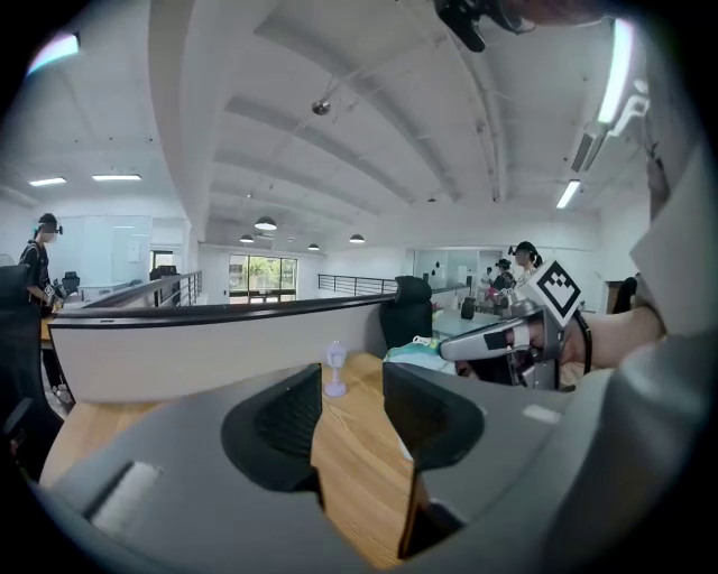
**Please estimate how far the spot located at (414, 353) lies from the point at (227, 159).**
4.9 metres

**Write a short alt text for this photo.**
A wide-angle view from a gripper over a wooden desk in a bright white office with people working in the background.

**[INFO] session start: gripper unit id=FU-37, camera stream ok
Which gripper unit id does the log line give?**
The log line gives the gripper unit id as FU-37.

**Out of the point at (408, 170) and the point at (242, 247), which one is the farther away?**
The point at (242, 247)

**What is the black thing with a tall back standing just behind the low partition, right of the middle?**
It is a black office chair.

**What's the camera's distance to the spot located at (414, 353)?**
0.2 metres

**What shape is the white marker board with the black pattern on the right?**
Square, tilted like a diamond

